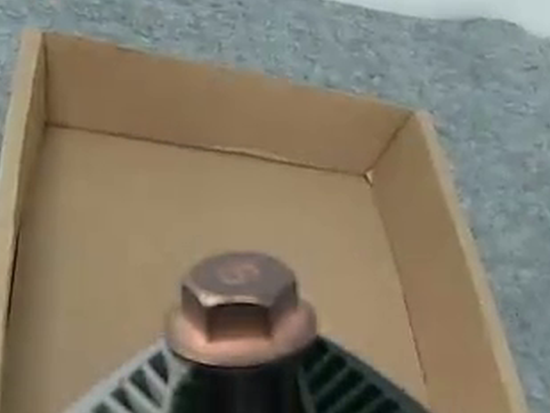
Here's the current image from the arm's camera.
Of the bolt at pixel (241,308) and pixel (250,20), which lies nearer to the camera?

the bolt at pixel (241,308)

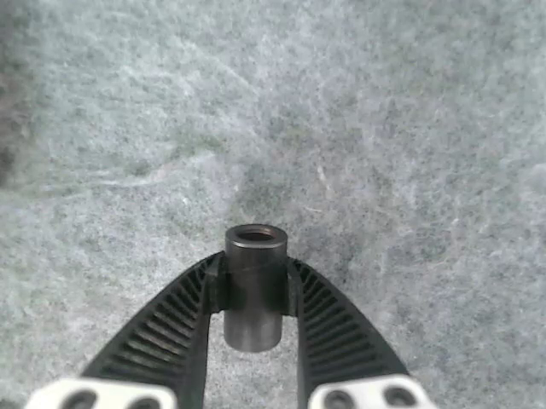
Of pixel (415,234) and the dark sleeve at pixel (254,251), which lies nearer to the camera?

the dark sleeve at pixel (254,251)

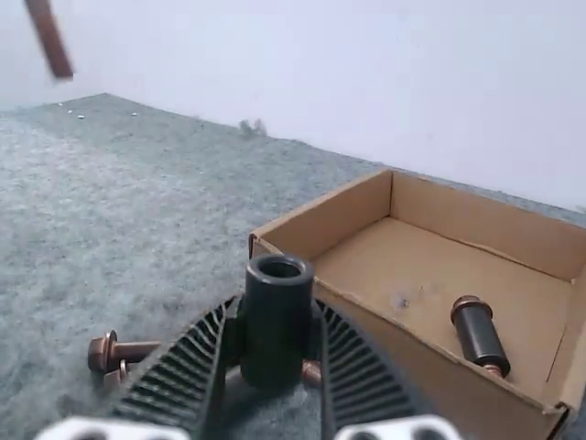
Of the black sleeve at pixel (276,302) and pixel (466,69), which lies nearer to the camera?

the black sleeve at pixel (276,302)

